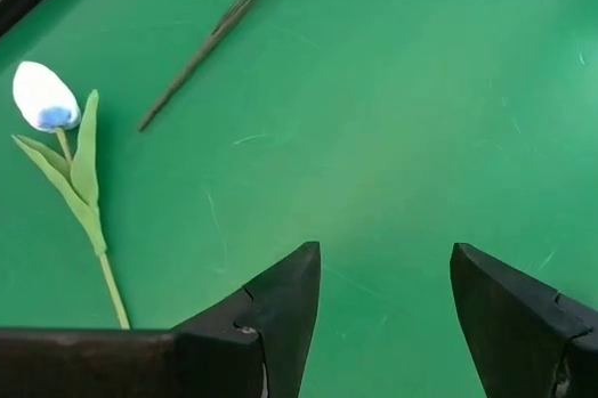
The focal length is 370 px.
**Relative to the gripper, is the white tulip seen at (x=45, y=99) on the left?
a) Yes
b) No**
a

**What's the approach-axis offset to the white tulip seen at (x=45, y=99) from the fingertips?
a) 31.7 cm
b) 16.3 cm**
b

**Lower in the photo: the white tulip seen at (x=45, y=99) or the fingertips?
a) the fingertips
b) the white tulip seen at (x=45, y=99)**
a

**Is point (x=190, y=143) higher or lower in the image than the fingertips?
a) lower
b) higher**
b

